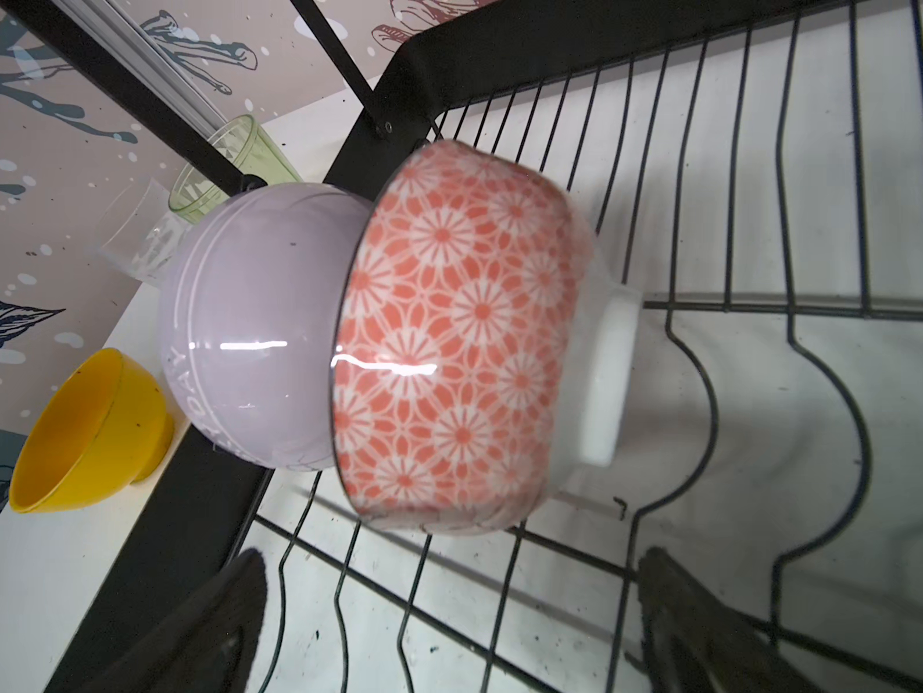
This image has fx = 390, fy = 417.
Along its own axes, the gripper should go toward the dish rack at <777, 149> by 13.8 cm to the right and 8.2 cm up.
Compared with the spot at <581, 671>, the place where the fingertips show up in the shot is higher.
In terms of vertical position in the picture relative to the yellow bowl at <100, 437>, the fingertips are further down.
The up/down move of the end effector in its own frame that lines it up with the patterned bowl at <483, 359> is 4.9 cm up.
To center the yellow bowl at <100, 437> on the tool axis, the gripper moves 23.3 cm to the left and 8.3 cm down.
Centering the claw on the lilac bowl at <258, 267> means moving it 5.9 cm to the left and 5.2 cm up.
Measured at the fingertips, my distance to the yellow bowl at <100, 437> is 28.8 cm.
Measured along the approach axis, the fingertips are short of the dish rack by 11.7 cm.
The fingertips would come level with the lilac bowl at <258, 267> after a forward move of 5.8 cm.
